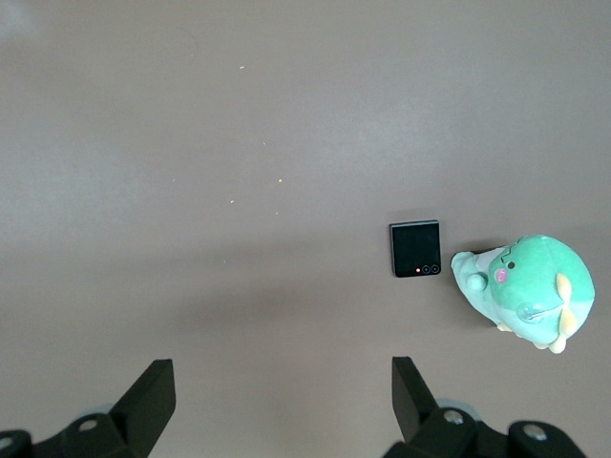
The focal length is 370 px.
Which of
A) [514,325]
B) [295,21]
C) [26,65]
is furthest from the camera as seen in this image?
[26,65]

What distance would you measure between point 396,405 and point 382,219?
1.440 feet

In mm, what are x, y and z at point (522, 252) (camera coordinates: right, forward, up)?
(242, 414, -25)

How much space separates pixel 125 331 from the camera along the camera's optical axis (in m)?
0.621

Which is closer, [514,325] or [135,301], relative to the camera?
[514,325]

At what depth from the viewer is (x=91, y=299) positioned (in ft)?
2.025

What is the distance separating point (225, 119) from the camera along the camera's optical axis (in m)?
0.565

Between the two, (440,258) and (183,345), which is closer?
(440,258)

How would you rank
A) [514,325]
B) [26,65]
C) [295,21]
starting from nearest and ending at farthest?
[514,325], [295,21], [26,65]

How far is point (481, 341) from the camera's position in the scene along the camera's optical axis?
58.2 cm

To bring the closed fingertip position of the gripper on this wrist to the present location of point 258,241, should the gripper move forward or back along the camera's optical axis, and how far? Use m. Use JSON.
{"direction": "forward", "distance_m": 0.422}

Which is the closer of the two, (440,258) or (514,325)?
(514,325)

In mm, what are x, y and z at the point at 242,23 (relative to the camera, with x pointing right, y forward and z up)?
(-97, 546, 309)

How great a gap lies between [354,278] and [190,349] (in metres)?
0.300

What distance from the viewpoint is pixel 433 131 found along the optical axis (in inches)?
21.53

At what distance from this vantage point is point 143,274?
1.987 ft

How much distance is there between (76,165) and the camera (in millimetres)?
590

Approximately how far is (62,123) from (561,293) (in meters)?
0.727

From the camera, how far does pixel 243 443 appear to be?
2.074 feet

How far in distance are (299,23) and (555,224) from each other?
0.486 meters

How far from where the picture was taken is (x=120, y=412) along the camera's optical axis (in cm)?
11.5

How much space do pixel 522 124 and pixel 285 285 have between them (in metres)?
0.430

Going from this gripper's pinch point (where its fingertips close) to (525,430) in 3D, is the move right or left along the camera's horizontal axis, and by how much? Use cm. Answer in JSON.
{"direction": "right", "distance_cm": 6.8}

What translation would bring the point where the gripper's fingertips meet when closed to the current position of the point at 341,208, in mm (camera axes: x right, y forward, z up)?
(62, 407, 94)

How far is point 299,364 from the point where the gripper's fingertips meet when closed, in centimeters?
47.1

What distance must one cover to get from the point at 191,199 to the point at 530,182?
20.38 inches

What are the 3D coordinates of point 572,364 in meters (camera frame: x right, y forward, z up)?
(0.417, 0.577, -0.212)
